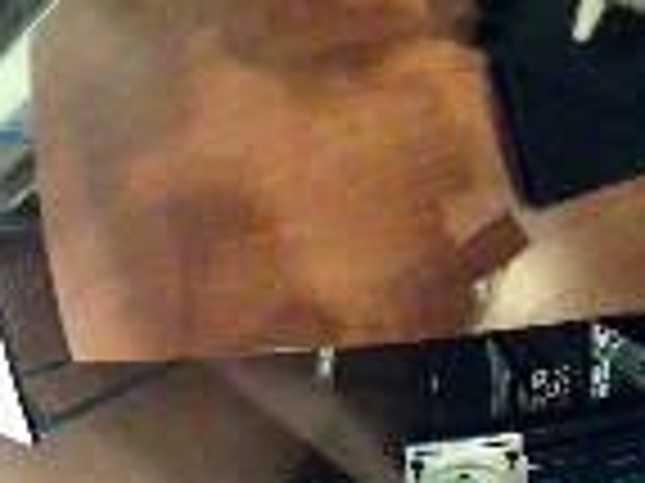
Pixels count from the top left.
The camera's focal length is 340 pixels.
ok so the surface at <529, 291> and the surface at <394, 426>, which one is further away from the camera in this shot the surface at <394, 426>
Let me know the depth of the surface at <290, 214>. 31.2 cm
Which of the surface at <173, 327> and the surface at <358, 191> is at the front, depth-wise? the surface at <358, 191>
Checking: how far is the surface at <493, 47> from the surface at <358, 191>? 17.3 cm
